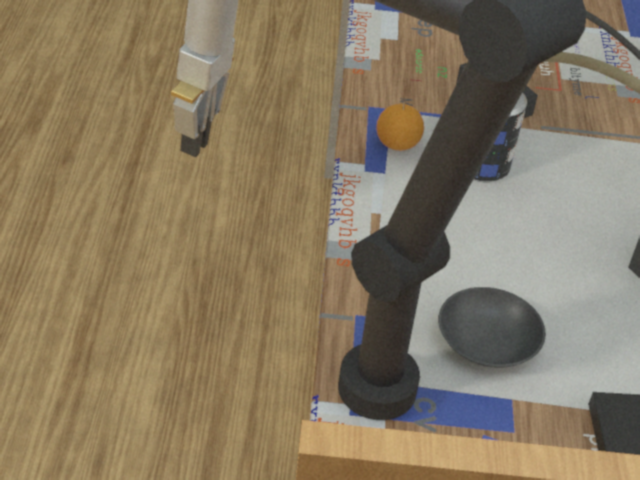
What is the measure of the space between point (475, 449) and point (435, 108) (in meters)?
1.012

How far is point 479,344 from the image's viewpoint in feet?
3.950

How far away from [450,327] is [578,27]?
1.591ft

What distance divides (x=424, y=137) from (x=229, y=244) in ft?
3.266

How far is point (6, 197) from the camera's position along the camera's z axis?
245.3 cm

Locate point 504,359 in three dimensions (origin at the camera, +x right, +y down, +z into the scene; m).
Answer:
(0.195, 0.126, 1.190)

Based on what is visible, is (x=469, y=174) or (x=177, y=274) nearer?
(x=469, y=174)

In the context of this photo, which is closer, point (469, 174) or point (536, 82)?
point (469, 174)

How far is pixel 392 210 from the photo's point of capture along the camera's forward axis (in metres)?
1.359

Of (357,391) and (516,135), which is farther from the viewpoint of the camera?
(516,135)

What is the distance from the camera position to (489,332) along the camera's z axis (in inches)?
47.95

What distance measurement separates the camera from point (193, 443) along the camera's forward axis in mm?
2013

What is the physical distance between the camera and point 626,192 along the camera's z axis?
1.420m

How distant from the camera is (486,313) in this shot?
123.6 centimetres

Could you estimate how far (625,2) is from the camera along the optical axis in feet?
5.807

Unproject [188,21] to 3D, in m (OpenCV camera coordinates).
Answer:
(-0.127, -0.211, 1.087)

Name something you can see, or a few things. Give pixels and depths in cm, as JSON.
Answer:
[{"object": "bowl", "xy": [491, 327], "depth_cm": 122.4}]

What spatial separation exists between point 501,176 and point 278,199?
1.156 metres
